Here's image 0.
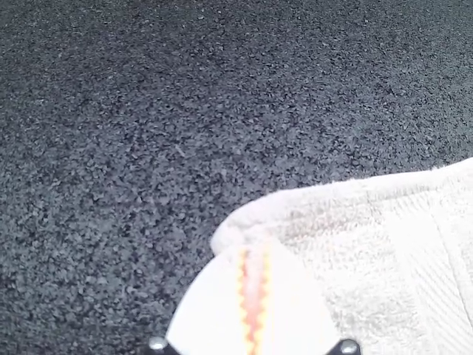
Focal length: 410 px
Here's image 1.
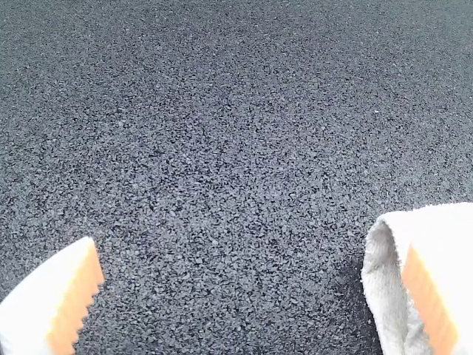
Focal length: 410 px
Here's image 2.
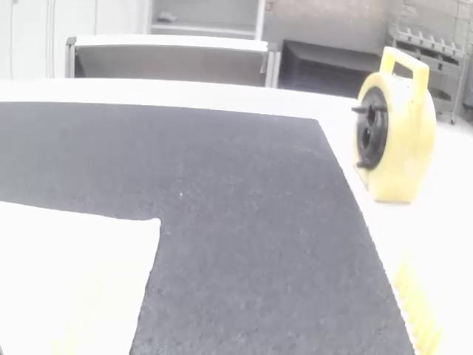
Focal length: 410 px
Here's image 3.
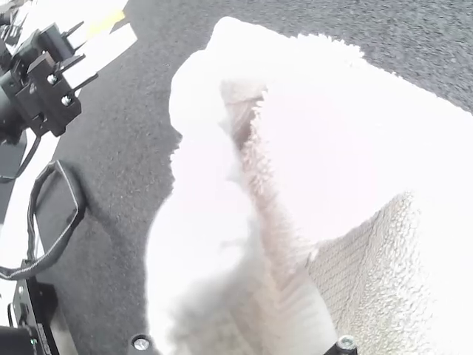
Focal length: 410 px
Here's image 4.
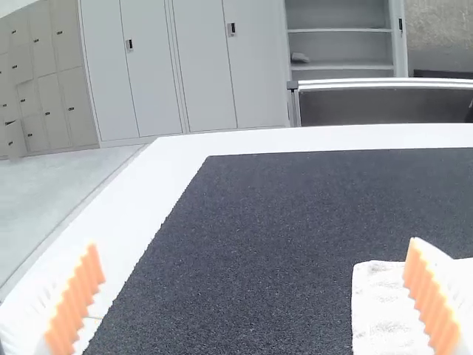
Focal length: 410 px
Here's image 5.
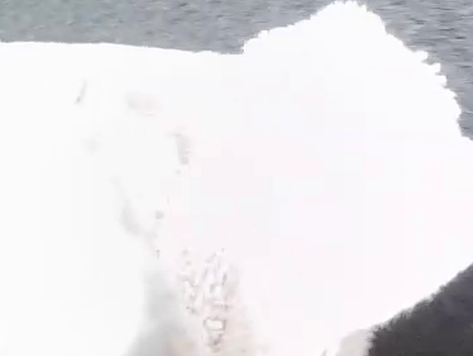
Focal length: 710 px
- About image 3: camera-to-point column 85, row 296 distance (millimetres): 373
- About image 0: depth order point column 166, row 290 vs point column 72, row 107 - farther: point column 72, row 107
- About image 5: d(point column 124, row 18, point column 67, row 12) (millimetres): 39
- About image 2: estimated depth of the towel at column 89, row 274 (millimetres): 383
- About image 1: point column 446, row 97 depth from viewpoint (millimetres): 255
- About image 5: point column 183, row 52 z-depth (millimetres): 231
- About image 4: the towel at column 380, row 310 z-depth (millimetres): 393
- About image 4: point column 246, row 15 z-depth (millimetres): 3203
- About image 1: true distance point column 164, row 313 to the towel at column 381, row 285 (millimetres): 92
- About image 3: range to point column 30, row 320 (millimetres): 381
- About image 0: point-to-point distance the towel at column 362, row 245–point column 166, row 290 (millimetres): 59
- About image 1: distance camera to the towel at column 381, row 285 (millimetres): 164
